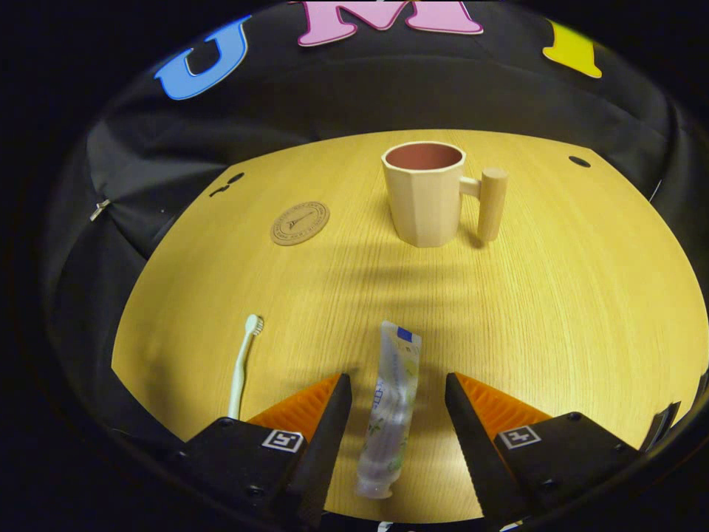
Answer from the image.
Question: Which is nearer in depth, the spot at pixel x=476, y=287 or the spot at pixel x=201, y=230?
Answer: The spot at pixel x=476, y=287.

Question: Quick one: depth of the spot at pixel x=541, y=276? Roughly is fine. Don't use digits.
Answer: One hundred seventy-two millimetres.

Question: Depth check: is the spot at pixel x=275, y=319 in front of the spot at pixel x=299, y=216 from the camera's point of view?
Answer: Yes.

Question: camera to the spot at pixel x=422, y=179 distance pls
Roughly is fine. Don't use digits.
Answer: One hundred sixty-two millimetres.

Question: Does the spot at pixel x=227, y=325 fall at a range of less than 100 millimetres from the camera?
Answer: No.

